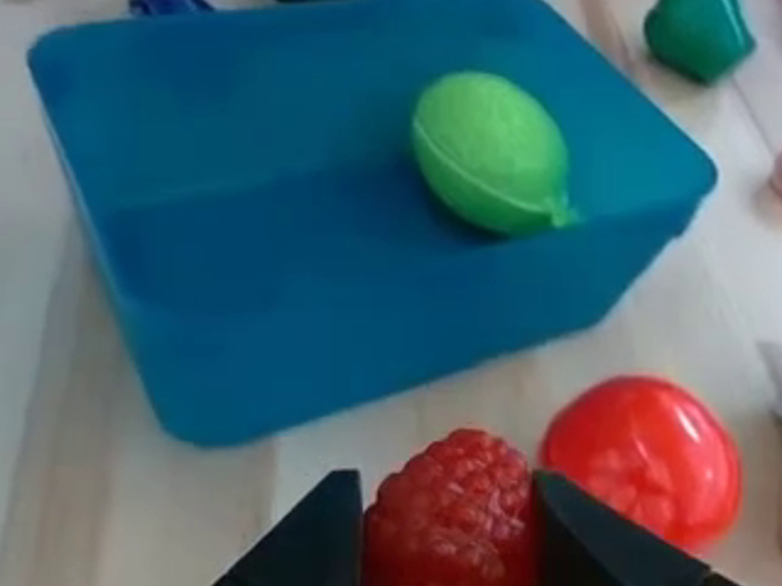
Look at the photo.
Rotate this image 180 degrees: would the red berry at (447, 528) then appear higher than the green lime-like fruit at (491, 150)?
Yes.
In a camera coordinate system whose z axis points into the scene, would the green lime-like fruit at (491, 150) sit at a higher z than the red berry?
Yes.
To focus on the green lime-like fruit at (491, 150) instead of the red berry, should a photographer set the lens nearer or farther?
Farther.
